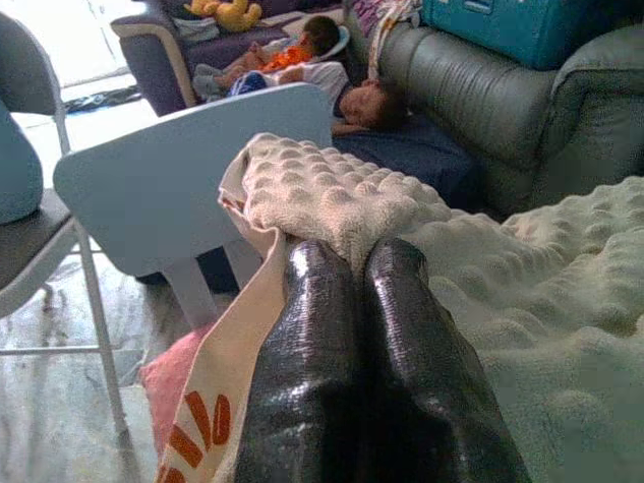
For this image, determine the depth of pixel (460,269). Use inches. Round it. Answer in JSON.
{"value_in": 5}
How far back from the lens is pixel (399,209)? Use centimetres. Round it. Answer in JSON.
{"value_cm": 11}
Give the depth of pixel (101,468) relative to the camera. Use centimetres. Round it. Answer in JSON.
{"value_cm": 85}
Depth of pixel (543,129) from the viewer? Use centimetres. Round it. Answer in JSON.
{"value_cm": 92}
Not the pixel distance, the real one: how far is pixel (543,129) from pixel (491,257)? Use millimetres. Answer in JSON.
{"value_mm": 945}
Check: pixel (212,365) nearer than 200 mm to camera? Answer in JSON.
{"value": true}
